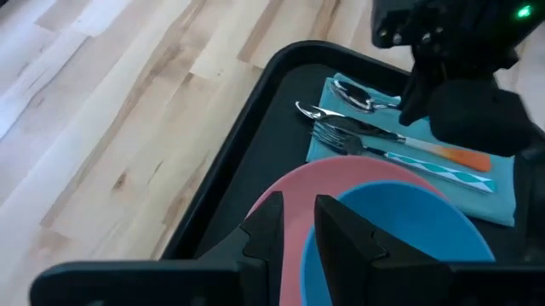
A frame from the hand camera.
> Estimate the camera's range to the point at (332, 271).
81 mm
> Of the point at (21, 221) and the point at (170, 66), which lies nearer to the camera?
the point at (21, 221)
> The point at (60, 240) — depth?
272 mm
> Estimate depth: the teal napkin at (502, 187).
306 mm
